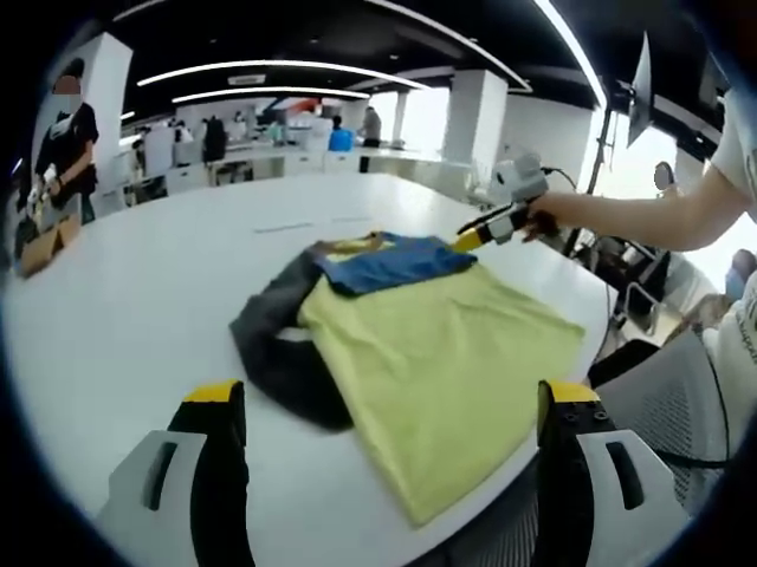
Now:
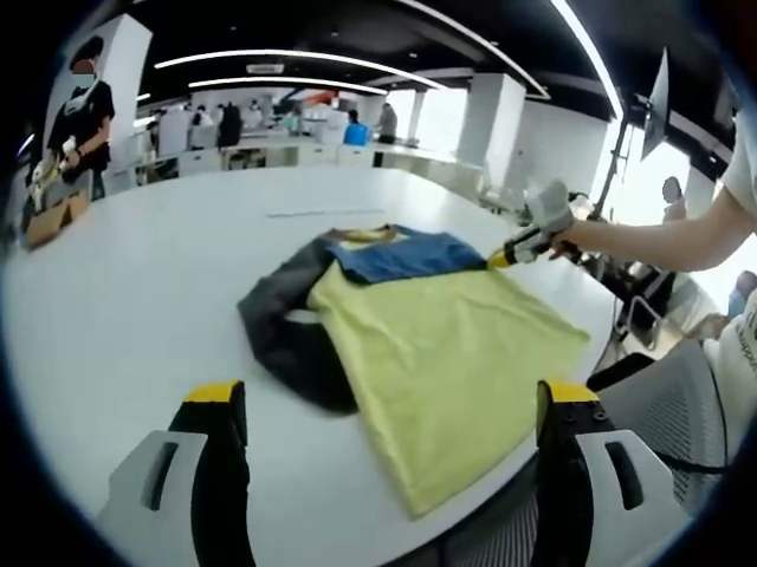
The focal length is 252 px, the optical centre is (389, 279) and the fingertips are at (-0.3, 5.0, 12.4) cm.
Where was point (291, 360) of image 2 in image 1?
[284, 379]
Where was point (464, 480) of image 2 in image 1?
[464, 486]
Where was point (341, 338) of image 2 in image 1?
[332, 354]
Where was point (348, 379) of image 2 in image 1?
[341, 395]
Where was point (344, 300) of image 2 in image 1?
[333, 315]
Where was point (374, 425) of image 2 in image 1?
[370, 440]
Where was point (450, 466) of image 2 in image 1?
[449, 473]
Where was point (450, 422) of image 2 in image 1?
[446, 430]
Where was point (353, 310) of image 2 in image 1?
[342, 324]
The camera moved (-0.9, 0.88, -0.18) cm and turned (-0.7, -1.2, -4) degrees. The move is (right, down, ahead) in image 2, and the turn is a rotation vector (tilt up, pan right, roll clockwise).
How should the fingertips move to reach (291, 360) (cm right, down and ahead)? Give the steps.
In image 1: (284, 379)
Lens distortion: too large to triangulate
Estimated depth ≈ 21.1 cm
Right of the camera ≈ -9.0 cm
Down from the camera ≈ 7.4 cm
From the fingertips = (right, down, depth) - fingertips = (-9.0, 7.4, 21.1) - (-0.3, 5.0, 12.4) = (-8.7, 2.4, 8.7) cm
Between the fingers? no
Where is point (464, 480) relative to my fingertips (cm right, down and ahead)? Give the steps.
In image 1: (464, 486)
Lens distortion: too large to triangulate
Estimated depth ≈ 14.4 cm
Right of the camera ≈ 5.9 cm
Down from the camera ≈ 15.8 cm
From the fingertips = (right, down, depth) - fingertips = (5.9, 15.8, 14.4) - (-0.3, 5.0, 12.4) = (6.2, 10.8, 2.0) cm
Between the fingers? no
